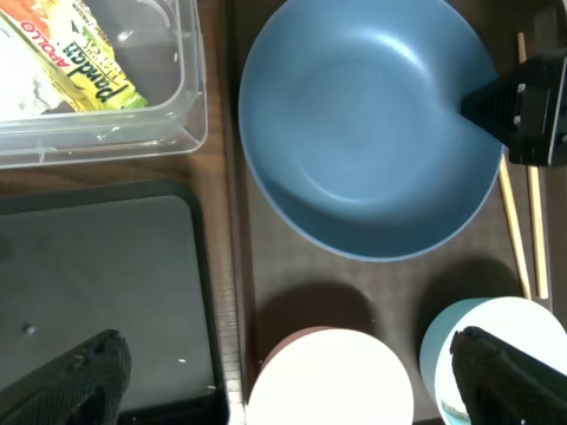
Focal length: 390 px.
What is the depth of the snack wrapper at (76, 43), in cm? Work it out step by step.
Physical size: about 4.6 cm
Opposite edges: (45, 69), (98, 26)
Size in the image = sqrt((98 - 45)^2 + (69 - 26)^2) = 68 px
Depth = focal length * physical size / size in the image = 390 * 4.6 / 68 = 26.4 cm
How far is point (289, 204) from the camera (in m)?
0.28
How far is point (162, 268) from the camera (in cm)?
28.8
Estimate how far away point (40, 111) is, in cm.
26.3
